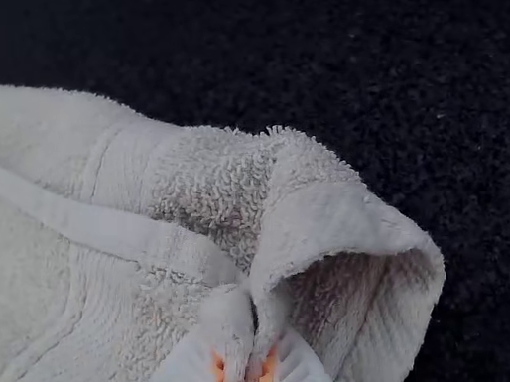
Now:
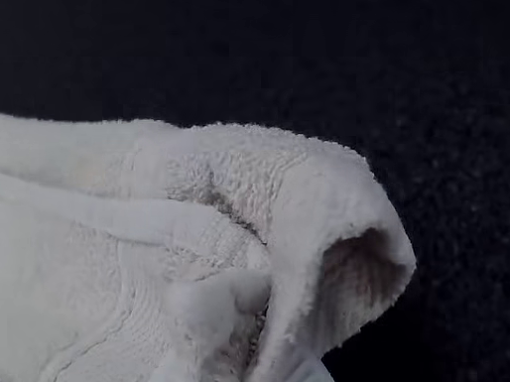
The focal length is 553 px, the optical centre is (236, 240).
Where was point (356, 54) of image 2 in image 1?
out of view
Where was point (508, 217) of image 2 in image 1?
[480, 123]
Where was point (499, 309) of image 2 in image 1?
[476, 226]
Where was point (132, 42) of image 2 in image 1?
out of view
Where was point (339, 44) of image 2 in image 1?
out of view
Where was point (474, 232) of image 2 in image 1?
[441, 141]
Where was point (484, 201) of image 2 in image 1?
[451, 107]
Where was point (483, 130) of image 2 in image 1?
[446, 34]
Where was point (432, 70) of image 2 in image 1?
out of view
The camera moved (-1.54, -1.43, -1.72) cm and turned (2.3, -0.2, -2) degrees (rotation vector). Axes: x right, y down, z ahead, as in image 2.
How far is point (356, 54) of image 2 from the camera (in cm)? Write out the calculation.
In image 1: out of view, so can't triangulate
Estimated depth ≈ 17.0 cm
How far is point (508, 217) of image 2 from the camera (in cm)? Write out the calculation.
In image 1: (480, 123)
Lens distortion: too large to triangulate
Estimated depth ≈ 13.1 cm
